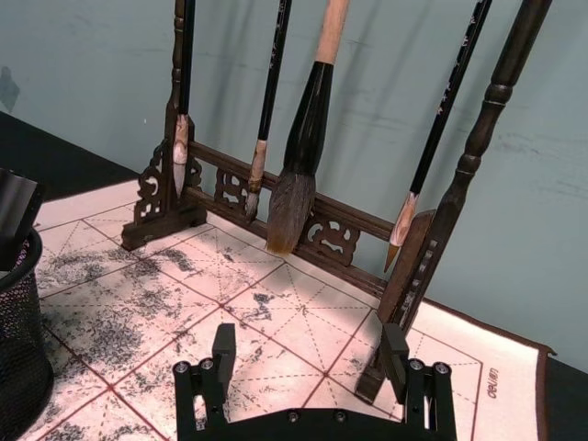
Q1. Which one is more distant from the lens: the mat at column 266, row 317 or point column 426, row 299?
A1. point column 426, row 299

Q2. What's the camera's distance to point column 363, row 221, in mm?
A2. 266

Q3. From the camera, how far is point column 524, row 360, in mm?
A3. 308

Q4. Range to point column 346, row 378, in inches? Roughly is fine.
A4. 10

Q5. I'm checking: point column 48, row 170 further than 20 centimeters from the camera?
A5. yes

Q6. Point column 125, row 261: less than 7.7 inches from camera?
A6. no

